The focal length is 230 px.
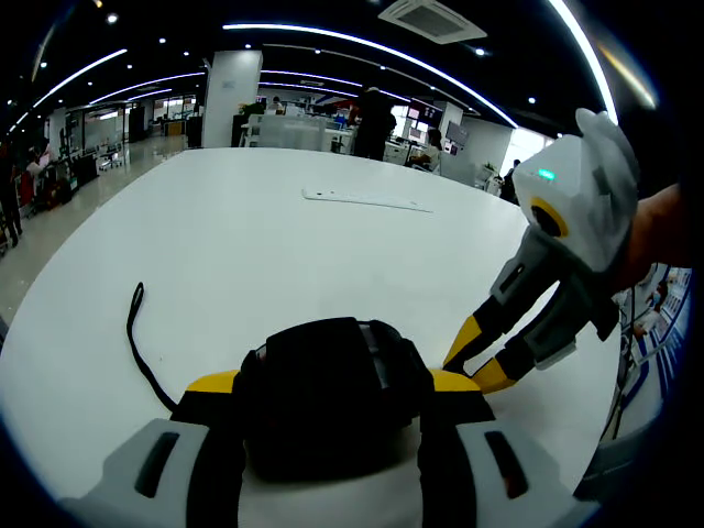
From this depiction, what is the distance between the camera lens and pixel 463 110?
5.168 meters

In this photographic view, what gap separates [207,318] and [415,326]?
0.182 m

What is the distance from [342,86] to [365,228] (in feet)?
22.484

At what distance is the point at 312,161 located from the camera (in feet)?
2.326

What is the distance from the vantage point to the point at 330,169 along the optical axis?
25.33 inches

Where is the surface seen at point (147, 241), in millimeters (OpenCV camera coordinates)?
(-246, -36, 218)

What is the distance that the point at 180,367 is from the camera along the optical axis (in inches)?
4.81

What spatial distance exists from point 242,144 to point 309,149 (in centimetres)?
184.8

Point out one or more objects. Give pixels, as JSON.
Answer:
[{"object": "white column", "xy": [232, 83]}, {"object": "air vent", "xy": [431, 18]}]

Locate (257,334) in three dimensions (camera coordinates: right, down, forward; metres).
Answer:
(-0.063, 0.050, 0.163)

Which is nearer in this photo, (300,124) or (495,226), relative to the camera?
(495,226)

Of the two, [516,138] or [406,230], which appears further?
[516,138]

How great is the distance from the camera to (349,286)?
0.231 meters

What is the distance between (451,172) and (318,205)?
138.9 centimetres

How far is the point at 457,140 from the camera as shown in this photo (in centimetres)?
362.3

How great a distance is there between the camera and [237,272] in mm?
214

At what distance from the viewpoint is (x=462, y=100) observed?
4.426m

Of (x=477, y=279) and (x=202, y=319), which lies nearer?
(x=202, y=319)
